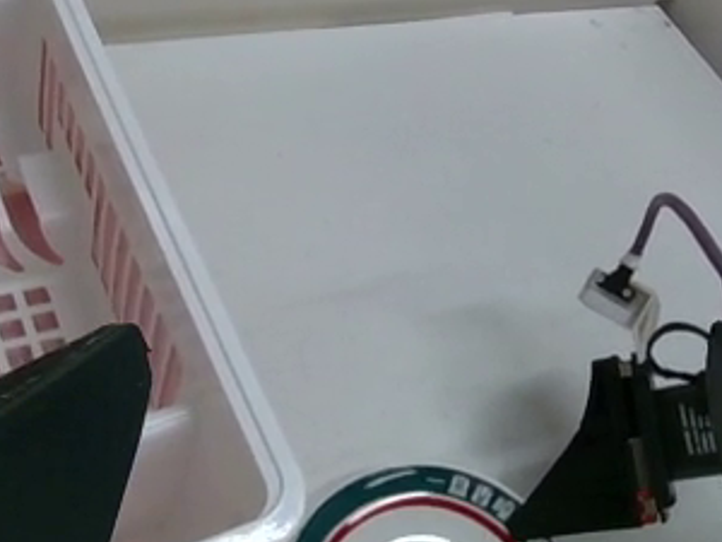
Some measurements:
Weighing pixel (691, 97) against pixel (282, 292) for camera distance, the nearer is pixel (282, 292).
The camera's distance to pixel (569, 422) comes out to 26 inches.
Looking at pixel (675, 59) and pixel (383, 439), the camera sits closer to pixel (383, 439).
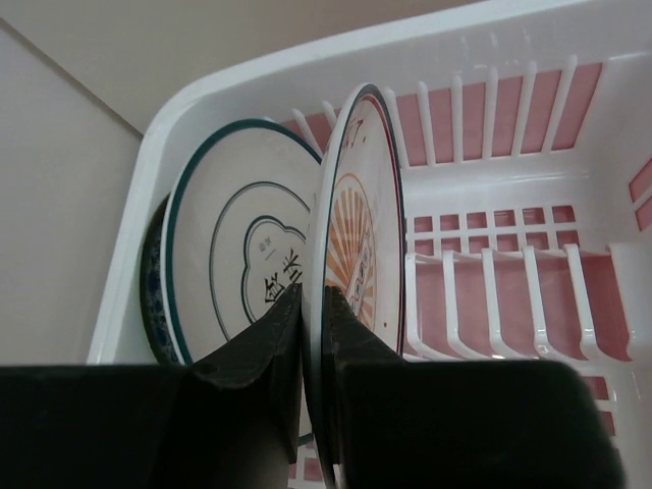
Weighing pixel (490, 200) against pixel (188, 108) for camera distance, the nearer is pixel (188, 108).
The camera's distance to pixel (23, 267) comes out to 13 inches.
Looking at pixel (80, 104) and pixel (619, 66), the camera sits closer to pixel (619, 66).
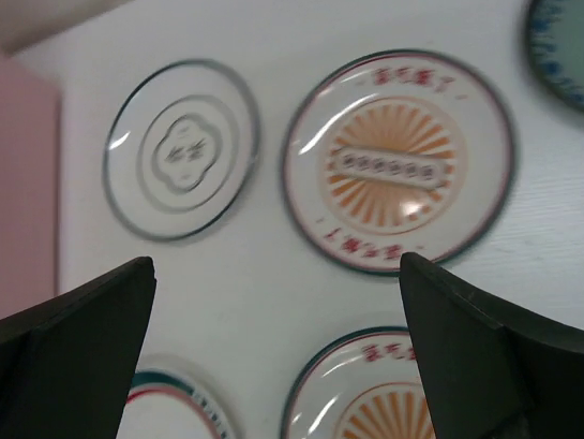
The camera's distance to pixel (66, 18) comes out to 21 inches.
Looking at pixel (50, 216) and pixel (554, 19), the camera sits closer to pixel (554, 19).
